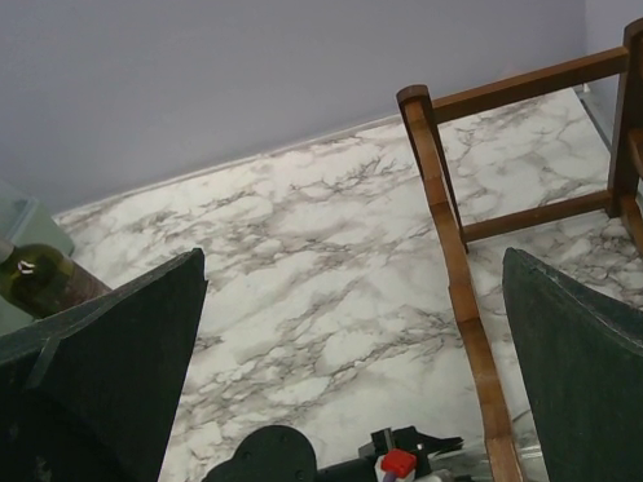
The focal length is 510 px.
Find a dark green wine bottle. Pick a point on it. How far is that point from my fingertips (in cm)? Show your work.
Where the fingertips would meet: pixel (351, 262), depth ~ 14.9 cm
Dark green wine bottle: pixel (38, 279), depth ~ 56.0 cm
Ahead = object depth - fingertip depth = 56.0 - 14.9 = 41.1 cm
Right of the fingertips ~ -36.6 cm
Down from the fingertips ~ 7.4 cm
Straight-line distance = sqrt(ahead**2 + right**2 + down**2) = sqrt(41.1**2 + (-36.6)**2 + 7.4**2) = 55.5 cm
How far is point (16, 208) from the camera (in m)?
0.761
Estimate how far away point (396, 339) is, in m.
0.601
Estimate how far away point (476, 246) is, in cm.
64.8
